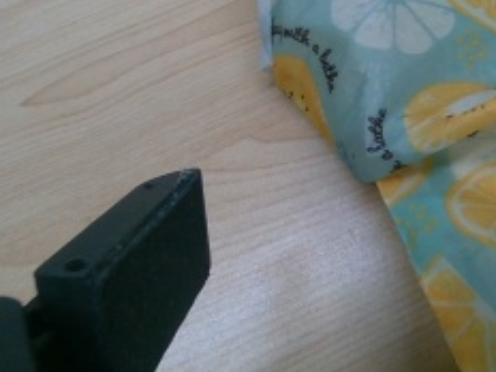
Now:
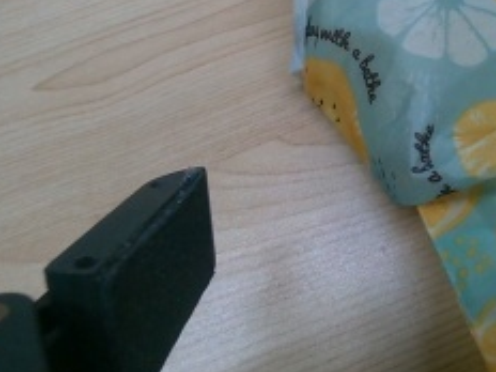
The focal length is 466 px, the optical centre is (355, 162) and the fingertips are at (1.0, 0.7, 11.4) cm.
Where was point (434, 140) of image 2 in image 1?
[387, 122]
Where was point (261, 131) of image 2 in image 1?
[235, 131]
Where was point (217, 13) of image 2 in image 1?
[187, 24]
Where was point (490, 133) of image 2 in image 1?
[435, 113]
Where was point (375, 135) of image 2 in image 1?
[336, 121]
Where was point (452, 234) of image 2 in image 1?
[405, 202]
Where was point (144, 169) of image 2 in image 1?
[128, 173]
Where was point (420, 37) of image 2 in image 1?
[370, 30]
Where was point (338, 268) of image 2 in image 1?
[312, 251]
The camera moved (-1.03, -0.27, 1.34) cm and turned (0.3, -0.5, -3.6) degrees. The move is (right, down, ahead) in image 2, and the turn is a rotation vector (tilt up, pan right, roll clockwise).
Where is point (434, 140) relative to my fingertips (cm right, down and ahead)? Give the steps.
In image 1: (387, 122)
Lens distortion: small
With the camera's turn undone = (387, 122) rotated by (-0.3, 0.5, 3.6) degrees = (393, 127)
Parallax in x = 393 - 434 = -41 px
Pixels from centre = 393 - 355 = 38 px
Depth = (focal length * move right - pixels from centre * move ahead) / parallax = (466 * (-1.03) - 38 * 1.34) / (-41) = (-479.98 - 50.92) / (-41) = -530.9 / (-41) = 12.9 cm
Right of the camera = (x - centre x) * depth / focal length = (434 - 355) * 12.9 / 466 = 2.2 cm
Down from the camera = (y - centre y) * depth / focal length = (140 - 162) * 12.9 / 466 = -0.6 cm
Offset = (right, down, depth) - fingertips = (2.2, -0.6, 12.9) - (1.0, 0.7, 11.4) = (1.2, -1.3, 1.5) cm
Would the fingertips close on that exact spot? no
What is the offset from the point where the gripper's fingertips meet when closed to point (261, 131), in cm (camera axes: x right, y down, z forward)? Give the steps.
In image 1: (235, 131)
Lens distortion: small
With the camera's turn undone = (235, 131) rotated by (-0.3, 0.5, 3.6) degrees = (241, 126)
Parallax in x = 241 - 261 = -20 px
Pixels from centre = 241 - 355 = -114 px
Depth = (focal length * move right - pixels from centre * move ahead) / parallax = (466 * (-1.03) - (-114) * 1.34) / (-20) = (-479.98 - (-152.76)) / (-20) = -327.22 / (-20) = 16.4 cm
Right of the camera = (x - centre x) * depth / focal length = (261 - 355) * 16.4 / 466 = -3.3 cm
Down from the camera = (y - centre y) * depth / focal length = (131 - 162) * 16.4 / 466 = -1.1 cm
Offset = (right, down, depth) - fingertips = (-3.3, -1.1, 16.4) - (1.0, 0.7, 11.4) = (-4.3, -1.8, 5.0) cm
Would the fingertips close on that exact spot? no
